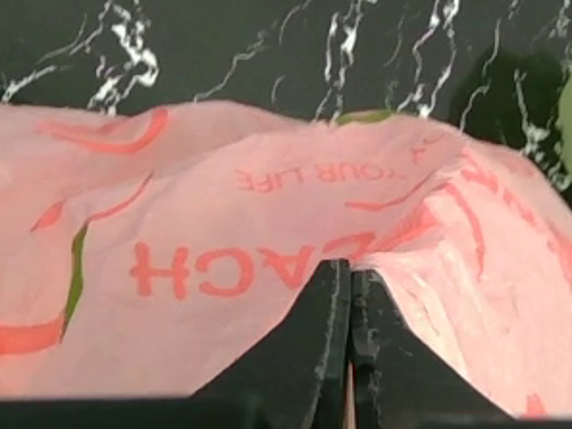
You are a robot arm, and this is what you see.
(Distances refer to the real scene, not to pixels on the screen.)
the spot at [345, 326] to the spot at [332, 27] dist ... 13.4 inches.
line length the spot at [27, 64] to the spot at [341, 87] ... 6.7 inches.
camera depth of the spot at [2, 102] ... 12.5 inches.
